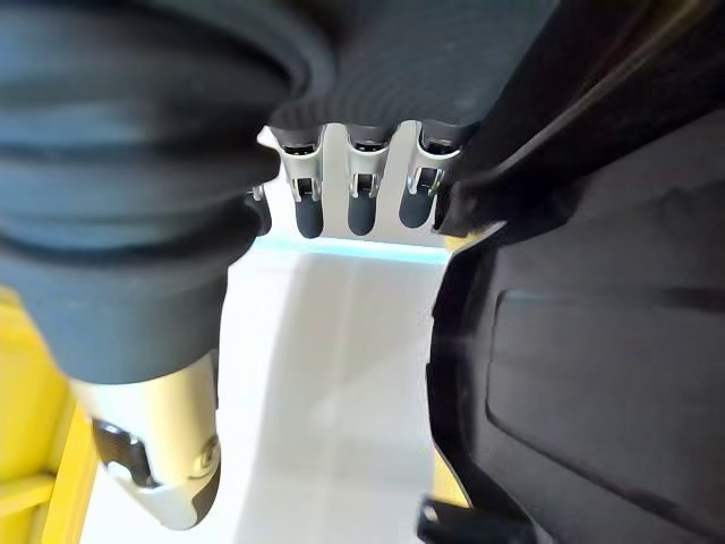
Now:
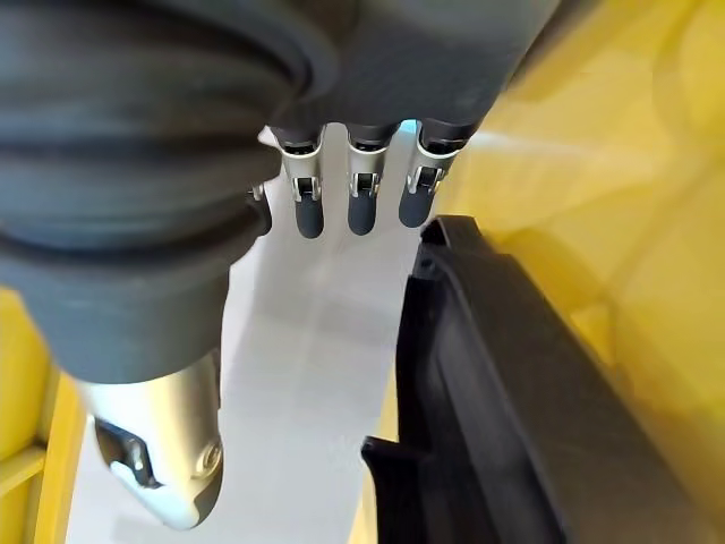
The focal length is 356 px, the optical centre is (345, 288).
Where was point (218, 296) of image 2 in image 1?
on the gripper
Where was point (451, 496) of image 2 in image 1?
out of view
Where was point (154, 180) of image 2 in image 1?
on the gripper
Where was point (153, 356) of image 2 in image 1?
on the gripper
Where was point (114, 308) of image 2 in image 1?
on the gripper
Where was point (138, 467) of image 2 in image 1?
on the gripper
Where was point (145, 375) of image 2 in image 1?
on the gripper
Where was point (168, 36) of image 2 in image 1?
on the gripper
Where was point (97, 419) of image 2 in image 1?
on the gripper
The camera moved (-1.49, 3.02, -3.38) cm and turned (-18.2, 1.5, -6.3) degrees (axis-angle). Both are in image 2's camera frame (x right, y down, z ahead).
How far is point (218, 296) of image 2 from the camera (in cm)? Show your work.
In image 1: it moves with the camera, so can't triangulate
Depth by eye ≈ 7.1 cm
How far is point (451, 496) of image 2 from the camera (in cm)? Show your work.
In image 1: out of view, so can't triangulate
Depth by eye ≈ 12.8 cm
